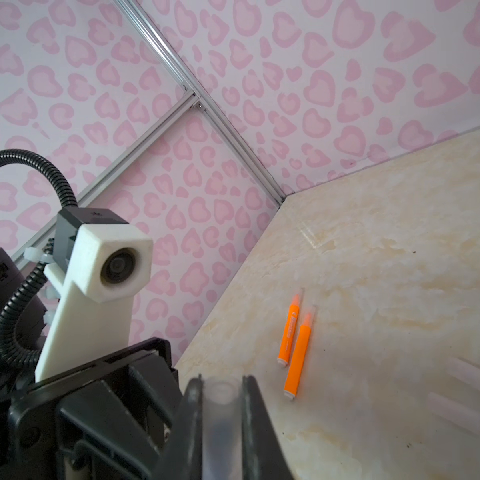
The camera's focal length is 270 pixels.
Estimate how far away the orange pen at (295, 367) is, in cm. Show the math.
True size ≈ 12.2 cm
Endpoints: (288, 398), (309, 311)
Apparent size = sqrt((309 - 288)^2 + (398 - 311)^2) = 89 px
Distance = focal length * true size / apparent size = 270 * 12.2 / 89 = 37.0 cm
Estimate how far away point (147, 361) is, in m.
0.153
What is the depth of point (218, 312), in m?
0.644
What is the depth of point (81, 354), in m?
0.149
